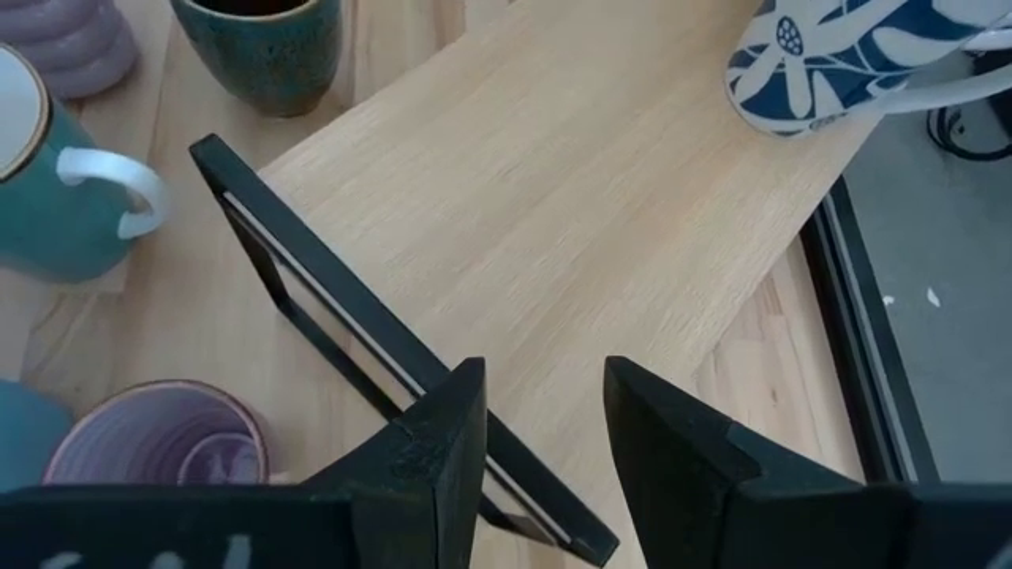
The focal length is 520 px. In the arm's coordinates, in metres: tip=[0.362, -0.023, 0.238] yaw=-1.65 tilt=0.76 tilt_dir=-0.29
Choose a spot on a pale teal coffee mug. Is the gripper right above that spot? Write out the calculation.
Pale teal coffee mug: pixel (83, 196)
Going straight down, the gripper lands at: (477, 430)
Error right in the picture ≈ -0.203 m
Error up in the picture ≈ 0.120 m
Picture right, in the arm's axes = (cos(yaw), sin(yaw)) = (cos(-1.65), sin(-1.65)) = (-0.079, -0.997)
Picture up, in the arm's axes = (-sin(yaw), cos(yaw)) = (0.997, -0.079)
Move = error right * picture right + error up * picture up = -0.203 * (-0.079, -0.997) + 0.120 * (0.997, -0.079) = (0.136, 0.193) m
Target = tip + move = (0.362, -0.023) + (0.136, 0.193) = (0.498, 0.170) m
Length of the move = sqrt(0.136^2 + 0.193^2) = 0.236 m
Lined up (within 0.02 m)? 0.236 >= 0.02, so no
